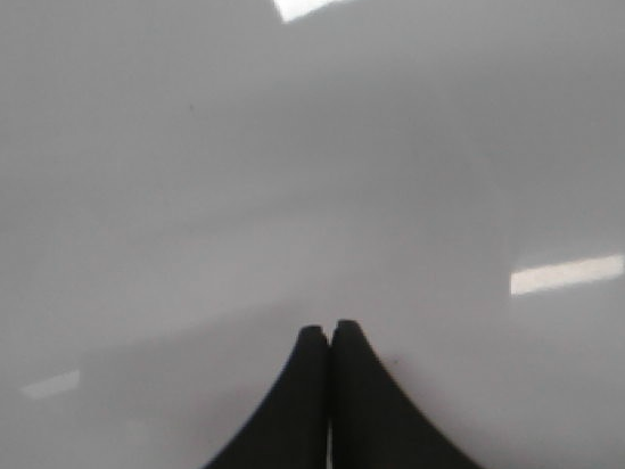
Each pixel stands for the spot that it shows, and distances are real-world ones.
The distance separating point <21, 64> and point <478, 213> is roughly 15.0 cm.
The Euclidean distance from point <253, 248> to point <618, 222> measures 10.3 cm.
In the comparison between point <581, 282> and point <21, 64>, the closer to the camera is point <581, 282>.
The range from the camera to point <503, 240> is 15.7 cm.
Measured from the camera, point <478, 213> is 15.8 cm away.
